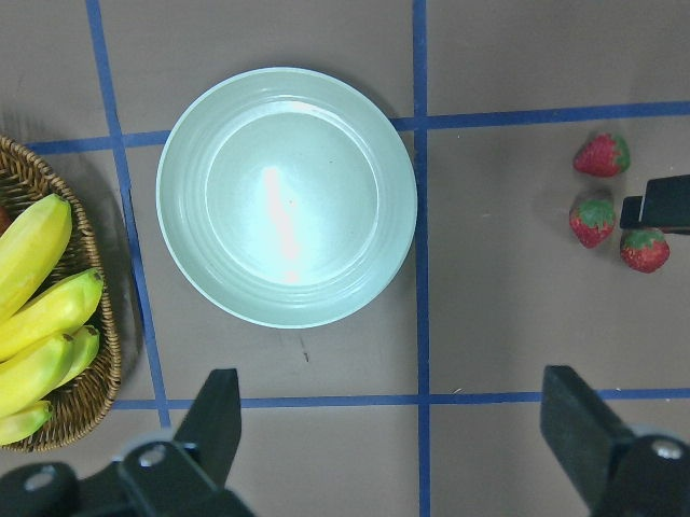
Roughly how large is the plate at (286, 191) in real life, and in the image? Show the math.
True size: about 19.4 cm
Opposite edges: (156, 197), (416, 197)
Size in the image = 416 - 156 = 260 px
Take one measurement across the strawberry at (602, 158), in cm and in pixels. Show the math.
True size: about 3.1 cm
Opposite edges: (602, 134), (602, 177)
Size in the image = 177 - 134 = 43 px
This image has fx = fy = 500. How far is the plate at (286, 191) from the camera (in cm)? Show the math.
Distance = focal length * true size / size in the image = 500 * 19.4 / 260 = 37.3 cm
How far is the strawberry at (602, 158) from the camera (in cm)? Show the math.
Distance = focal length * true size / size in the image = 500 * 3.1 / 43 = 36.0 cm
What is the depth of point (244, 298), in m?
0.404
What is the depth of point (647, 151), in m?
0.378
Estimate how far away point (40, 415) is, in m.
0.406
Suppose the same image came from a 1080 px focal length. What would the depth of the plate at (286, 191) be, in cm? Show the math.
Distance = focal length * true size / size in the image = 1080 * 19.4 / 260 = 80.6 cm
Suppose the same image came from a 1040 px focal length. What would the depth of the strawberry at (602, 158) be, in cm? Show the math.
Distance = focal length * true size / size in the image = 1040 * 3.1 / 43 = 75.0 cm
